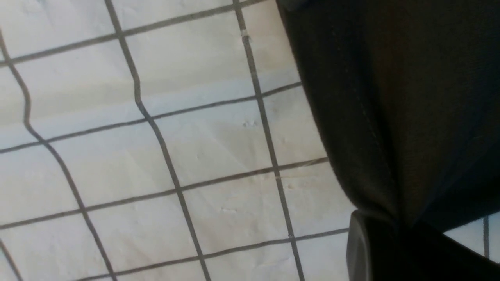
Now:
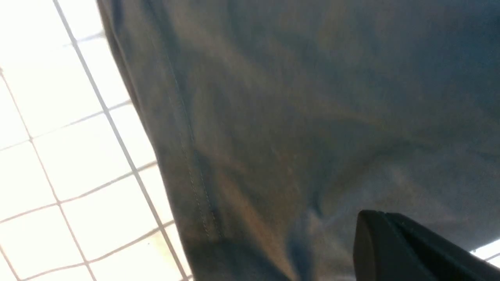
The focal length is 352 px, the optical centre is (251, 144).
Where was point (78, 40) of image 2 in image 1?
out of view
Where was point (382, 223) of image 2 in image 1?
on the gripper
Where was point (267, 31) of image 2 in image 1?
out of view
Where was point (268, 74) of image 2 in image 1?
out of view
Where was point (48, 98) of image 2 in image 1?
out of view
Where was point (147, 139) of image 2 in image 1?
out of view
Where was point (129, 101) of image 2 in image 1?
out of view
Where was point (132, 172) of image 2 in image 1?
out of view
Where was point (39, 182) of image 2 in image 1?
out of view
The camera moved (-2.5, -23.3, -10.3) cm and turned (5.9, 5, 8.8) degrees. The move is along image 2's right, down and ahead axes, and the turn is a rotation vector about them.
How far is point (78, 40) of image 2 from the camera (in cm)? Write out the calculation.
Same point in image 1: out of view, so can't triangulate
Depth by eye ≈ 18.1 cm
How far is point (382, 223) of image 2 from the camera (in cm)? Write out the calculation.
Same point in image 1: it moves with the camera, so can't triangulate
Depth by eye ≈ 10.5 cm
